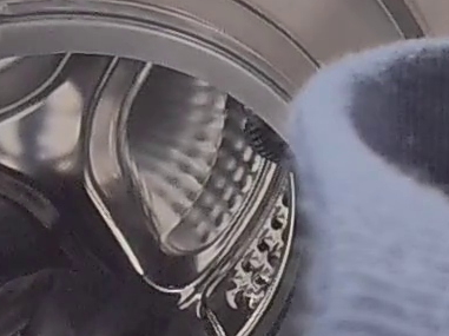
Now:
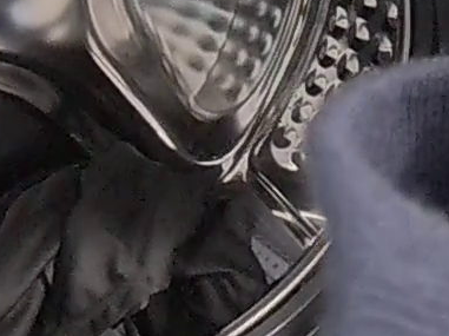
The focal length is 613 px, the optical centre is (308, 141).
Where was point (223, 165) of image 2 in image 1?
[180, 295]
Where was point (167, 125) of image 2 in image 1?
[138, 253]
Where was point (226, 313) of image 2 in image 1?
out of view
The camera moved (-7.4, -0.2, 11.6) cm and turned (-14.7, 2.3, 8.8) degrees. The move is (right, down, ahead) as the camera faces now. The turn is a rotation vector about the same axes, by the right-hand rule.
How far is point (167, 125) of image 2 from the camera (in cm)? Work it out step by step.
In image 1: (138, 253)
Lens distortion: too large to triangulate
Depth ≈ 49.4 cm
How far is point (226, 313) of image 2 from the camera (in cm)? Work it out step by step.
In image 1: out of view, so can't triangulate
Depth ≈ 35.5 cm
